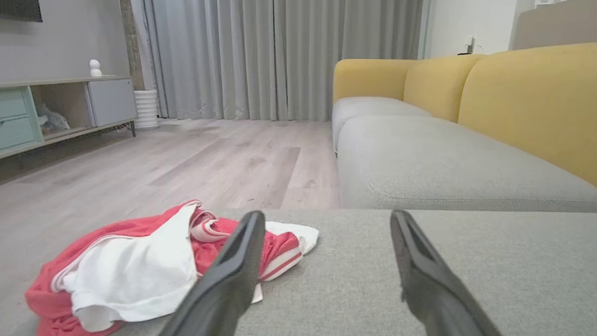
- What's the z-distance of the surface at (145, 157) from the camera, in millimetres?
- The depth is 2221 millimetres.
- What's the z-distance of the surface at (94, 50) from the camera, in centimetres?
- I'd say 288.2 centimetres.
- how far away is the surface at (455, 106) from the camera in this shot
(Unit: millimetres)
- Roughly 1637 millimetres from the viewpoint.
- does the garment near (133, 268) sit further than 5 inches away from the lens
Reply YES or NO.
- YES
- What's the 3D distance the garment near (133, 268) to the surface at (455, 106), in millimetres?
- Looks like 1727 millimetres.
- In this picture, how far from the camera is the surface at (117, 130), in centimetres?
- About 316.5 centimetres.
